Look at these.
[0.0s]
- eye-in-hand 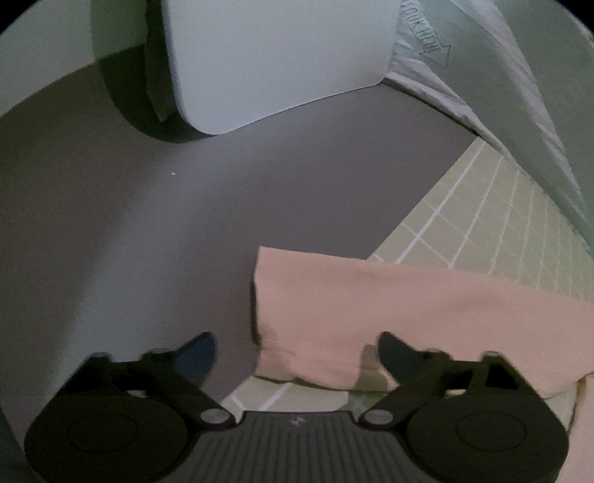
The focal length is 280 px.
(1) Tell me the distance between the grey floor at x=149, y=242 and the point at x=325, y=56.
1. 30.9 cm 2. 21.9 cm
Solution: 1
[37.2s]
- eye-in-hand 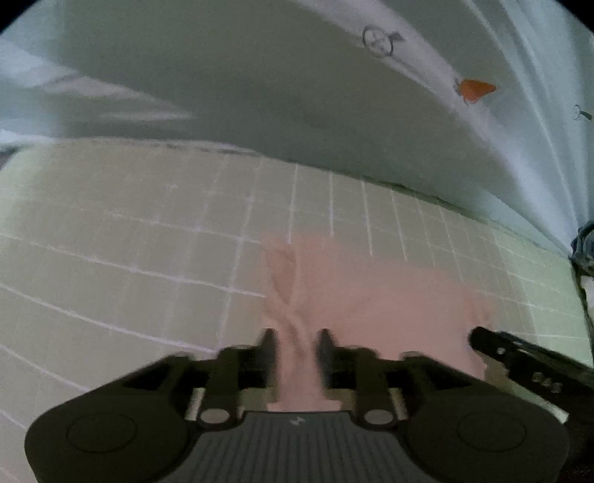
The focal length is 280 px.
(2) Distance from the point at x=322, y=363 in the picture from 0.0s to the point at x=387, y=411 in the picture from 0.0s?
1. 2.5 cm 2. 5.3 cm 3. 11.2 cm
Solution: 3
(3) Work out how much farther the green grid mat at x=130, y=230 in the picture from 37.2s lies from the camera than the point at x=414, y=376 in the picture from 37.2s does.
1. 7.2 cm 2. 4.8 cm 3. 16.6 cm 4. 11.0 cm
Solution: 4
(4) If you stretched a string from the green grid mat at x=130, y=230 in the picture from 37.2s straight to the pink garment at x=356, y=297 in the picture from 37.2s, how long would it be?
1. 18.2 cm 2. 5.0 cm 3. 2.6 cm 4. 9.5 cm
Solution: 1
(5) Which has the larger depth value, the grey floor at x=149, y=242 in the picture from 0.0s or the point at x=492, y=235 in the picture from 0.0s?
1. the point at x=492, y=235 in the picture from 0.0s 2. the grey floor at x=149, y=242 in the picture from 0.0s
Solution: 1
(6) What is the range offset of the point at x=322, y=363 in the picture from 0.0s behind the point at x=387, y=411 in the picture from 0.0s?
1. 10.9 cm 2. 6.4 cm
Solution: 1
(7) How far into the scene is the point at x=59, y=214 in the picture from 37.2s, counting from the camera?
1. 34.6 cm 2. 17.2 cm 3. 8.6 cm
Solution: 2
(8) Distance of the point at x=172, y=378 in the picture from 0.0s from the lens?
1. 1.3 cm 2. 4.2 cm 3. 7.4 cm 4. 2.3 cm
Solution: 3
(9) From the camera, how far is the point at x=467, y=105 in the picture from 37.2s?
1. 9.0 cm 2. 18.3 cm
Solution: 2
